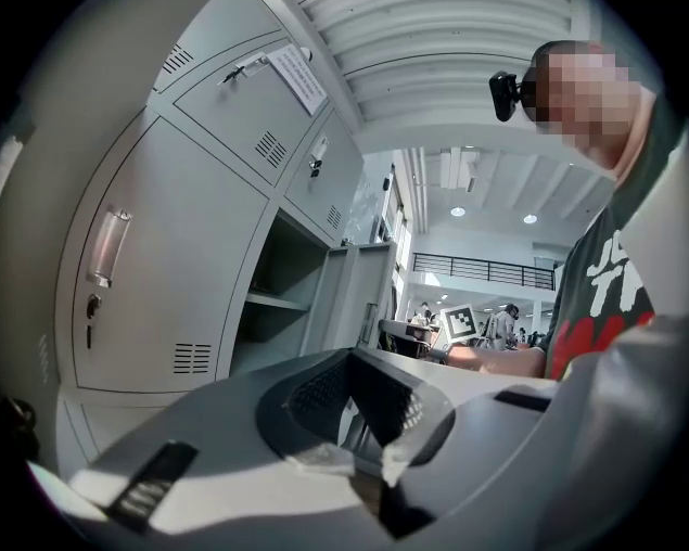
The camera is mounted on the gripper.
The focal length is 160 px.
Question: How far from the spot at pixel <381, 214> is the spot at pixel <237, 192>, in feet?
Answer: around 7.9 ft

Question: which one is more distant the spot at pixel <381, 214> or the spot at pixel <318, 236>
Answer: the spot at pixel <381, 214>

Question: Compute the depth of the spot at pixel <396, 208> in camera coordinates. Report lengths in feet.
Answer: around 16.0 ft

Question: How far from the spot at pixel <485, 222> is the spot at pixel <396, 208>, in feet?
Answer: around 12.5 ft

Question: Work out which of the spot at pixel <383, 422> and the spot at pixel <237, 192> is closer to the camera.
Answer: the spot at pixel <383, 422>

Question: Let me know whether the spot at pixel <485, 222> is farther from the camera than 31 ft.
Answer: nope

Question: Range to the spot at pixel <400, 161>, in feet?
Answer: around 11.7 ft

